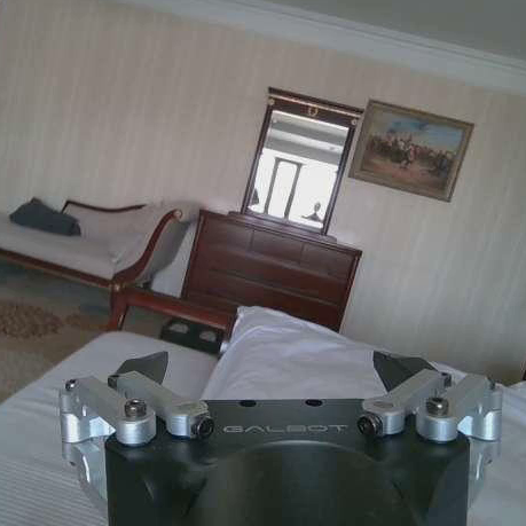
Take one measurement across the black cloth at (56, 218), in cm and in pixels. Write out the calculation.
Real span ~ 44.7 cm
Edges: (17, 209), (78, 224)
Span in pixels = sqrt((78 - 17)**2 + (224 - 209)**2) = 63 px
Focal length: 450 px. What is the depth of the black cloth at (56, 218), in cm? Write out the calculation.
Distance = focal length * real span / span in pixels = 450 * 44.7 / 63 = 319.3 cm
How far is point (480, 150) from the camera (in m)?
3.381
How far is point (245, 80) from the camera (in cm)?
347.5
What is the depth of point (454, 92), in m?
3.355
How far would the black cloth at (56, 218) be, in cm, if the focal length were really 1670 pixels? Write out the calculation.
Distance = focal length * real span / span in pixels = 1670 * 44.7 / 63 = 1184.9 cm
